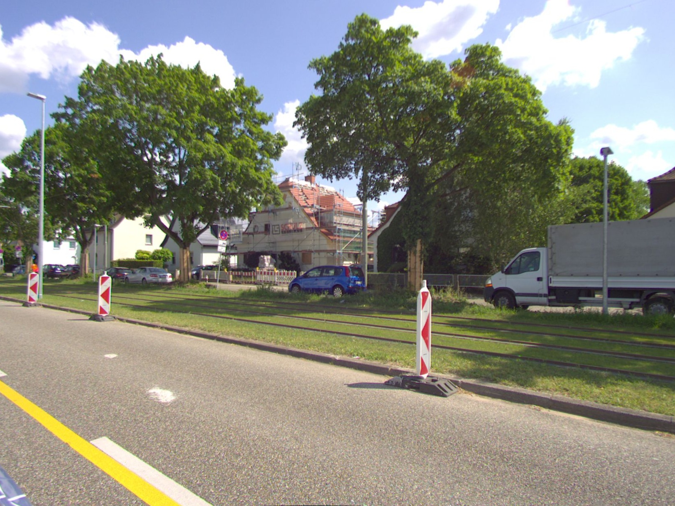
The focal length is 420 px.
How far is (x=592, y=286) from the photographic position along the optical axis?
12868 mm

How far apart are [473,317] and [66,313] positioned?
1253 centimetres

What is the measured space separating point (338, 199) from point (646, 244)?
1229 inches

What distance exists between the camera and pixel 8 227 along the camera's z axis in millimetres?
47892

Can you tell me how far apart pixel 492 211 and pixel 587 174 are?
66.8 ft

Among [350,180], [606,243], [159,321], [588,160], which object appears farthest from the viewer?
[588,160]

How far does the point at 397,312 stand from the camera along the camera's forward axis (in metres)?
13.9

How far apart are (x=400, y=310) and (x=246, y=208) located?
2173cm

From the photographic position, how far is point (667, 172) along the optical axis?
24.7 meters

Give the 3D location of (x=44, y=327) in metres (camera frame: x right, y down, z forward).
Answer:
(-6.97, 1.73, 9.70)

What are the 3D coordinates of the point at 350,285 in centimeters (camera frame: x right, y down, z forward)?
(56, 139, 1874)

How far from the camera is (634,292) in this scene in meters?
12.6

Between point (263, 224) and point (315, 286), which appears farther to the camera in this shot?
point (263, 224)

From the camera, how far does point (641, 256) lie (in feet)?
40.0

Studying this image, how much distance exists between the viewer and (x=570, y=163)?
14114mm

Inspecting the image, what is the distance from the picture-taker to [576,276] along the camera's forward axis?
13146mm

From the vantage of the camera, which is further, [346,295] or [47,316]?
[346,295]

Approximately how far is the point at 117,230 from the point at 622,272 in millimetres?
61605

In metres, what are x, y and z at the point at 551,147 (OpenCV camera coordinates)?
(6.64, -3.20, 13.47)

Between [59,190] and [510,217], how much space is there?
127 ft

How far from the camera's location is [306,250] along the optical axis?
38.7m

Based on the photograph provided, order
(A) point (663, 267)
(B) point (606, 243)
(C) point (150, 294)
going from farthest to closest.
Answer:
(C) point (150, 294)
(B) point (606, 243)
(A) point (663, 267)

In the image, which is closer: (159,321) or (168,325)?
(168,325)
